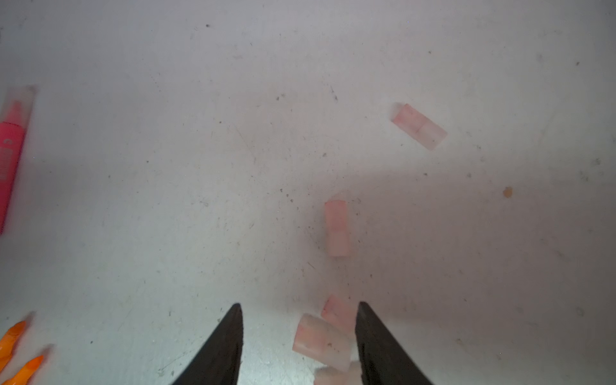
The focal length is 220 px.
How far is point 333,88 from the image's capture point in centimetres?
19.3

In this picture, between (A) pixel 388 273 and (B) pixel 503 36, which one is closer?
(A) pixel 388 273

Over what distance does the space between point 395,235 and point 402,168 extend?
0.05 m

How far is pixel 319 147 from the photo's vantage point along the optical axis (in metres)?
0.18

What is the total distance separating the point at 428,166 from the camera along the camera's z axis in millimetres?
169

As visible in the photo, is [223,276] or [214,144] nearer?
[223,276]

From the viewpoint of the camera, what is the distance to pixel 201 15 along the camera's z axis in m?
0.23

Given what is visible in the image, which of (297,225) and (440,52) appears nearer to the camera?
(297,225)

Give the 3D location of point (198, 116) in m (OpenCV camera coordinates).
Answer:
(-0.092, -0.065, 0.200)

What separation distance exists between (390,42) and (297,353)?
252mm

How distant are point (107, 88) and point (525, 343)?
0.39 m

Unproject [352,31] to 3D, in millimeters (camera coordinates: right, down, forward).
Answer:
(53, -142, 205)

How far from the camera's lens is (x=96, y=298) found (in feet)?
0.56

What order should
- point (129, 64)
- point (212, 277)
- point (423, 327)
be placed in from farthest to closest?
point (129, 64) → point (212, 277) → point (423, 327)

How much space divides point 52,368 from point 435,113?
35.2 cm

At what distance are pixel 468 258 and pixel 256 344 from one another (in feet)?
0.52

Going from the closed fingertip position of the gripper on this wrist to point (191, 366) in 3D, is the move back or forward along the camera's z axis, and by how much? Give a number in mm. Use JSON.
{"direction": "back", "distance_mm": 32}

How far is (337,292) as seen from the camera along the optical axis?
0.507ft

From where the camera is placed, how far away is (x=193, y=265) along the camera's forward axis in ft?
0.55

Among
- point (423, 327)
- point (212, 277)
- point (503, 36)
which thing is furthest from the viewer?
point (503, 36)

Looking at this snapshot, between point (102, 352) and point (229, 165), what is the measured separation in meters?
0.16

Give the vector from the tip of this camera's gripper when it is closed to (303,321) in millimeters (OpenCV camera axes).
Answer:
(3, 35, 57)

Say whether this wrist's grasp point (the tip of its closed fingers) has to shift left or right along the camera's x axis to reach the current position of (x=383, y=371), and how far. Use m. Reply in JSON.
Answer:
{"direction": "right", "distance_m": 0.026}

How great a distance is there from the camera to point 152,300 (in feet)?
0.54

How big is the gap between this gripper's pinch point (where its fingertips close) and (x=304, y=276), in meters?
0.07

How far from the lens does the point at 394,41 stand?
19.8cm

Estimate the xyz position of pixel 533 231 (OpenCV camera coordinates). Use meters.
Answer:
(0.166, 0.025, 0.151)
